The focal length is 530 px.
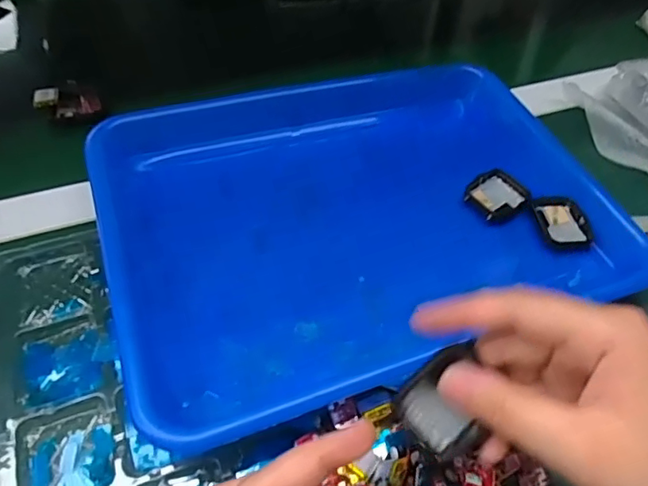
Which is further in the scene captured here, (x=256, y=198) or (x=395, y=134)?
(x=395, y=134)

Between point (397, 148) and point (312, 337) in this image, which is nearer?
point (312, 337)

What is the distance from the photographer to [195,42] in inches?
47.63

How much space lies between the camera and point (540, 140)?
1.301 ft

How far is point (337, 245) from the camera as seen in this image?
0.34 m

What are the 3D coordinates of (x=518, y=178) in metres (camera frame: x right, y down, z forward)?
(0.149, -0.049, 0.393)

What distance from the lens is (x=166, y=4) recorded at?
1.13m

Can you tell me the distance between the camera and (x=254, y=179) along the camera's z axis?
14.75 inches

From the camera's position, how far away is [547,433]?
193 millimetres

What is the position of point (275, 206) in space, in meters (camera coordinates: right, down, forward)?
(-0.033, -0.025, 0.361)

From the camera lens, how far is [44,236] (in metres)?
0.36

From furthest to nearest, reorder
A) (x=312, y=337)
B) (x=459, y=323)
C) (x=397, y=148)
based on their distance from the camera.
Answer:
(x=397, y=148) > (x=312, y=337) > (x=459, y=323)

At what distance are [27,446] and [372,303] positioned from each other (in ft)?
0.65

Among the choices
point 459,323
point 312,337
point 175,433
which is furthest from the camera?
point 312,337

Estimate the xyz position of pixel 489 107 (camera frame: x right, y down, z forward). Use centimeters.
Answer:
(13.7, -11.2, 42.8)

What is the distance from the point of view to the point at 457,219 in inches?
13.95

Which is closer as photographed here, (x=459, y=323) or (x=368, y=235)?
(x=459, y=323)

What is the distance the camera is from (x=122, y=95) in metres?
1.21

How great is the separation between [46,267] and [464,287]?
0.873ft

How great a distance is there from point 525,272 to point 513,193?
0.07 meters

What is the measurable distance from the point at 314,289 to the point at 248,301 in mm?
40

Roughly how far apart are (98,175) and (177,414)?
0.552 feet

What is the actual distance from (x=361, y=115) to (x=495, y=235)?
15.6 cm
